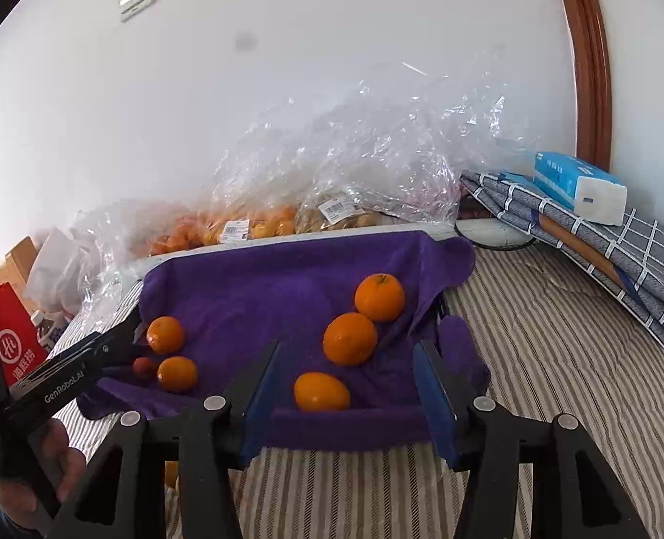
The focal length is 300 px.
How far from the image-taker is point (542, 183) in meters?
0.347

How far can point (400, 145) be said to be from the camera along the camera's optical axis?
1.112ft

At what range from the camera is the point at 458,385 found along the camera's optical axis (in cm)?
8.0

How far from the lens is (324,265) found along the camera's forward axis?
0.324m

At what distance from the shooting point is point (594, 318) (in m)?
0.193

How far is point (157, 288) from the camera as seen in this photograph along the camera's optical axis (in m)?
0.322

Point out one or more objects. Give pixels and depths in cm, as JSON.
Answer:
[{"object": "orange", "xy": [321, 392], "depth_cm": 17.5}, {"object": "tissue pack", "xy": [580, 186], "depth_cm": 24.3}, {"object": "small red fruit", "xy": [143, 367], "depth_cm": 22.8}, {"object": "striped bedcover", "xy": [560, 352], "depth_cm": 17.9}, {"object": "purple towel", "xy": [257, 290], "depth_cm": 32.2}, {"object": "folded checked cloth", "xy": [599, 242], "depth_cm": 18.8}]

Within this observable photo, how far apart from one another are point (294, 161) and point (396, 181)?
0.553 feet

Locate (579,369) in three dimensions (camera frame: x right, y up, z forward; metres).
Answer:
(0.193, -0.079, 0.163)

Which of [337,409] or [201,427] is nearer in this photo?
[201,427]

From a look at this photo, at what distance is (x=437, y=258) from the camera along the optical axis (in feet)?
0.854

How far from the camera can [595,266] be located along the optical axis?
20.0 cm

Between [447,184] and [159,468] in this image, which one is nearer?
[159,468]

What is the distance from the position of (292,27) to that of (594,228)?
478mm

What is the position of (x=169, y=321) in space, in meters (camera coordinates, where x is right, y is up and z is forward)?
(-0.164, -0.052, 0.262)

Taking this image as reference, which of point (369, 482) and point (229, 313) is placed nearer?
point (369, 482)

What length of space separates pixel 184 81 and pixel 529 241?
56.4 cm

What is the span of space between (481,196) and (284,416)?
0.313m
